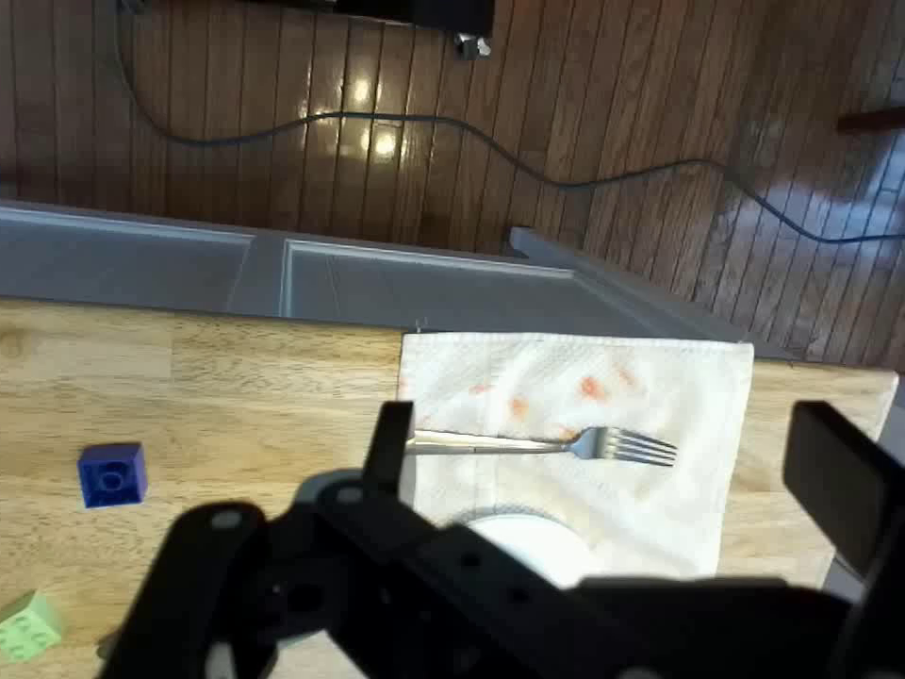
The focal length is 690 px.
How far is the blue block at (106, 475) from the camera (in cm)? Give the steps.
Actual size ≈ 3.8 cm
Edges: (79, 478), (144, 471)
Apparent size = √((144 − 79)² + (478 − 471)²) = 65 px
Distance = focal length × actual size ÷ apparent size = 690 × 3.8 ÷ 65 = 40.3 cm
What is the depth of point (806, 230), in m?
1.579
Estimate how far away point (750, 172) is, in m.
1.499
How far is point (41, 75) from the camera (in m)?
1.159
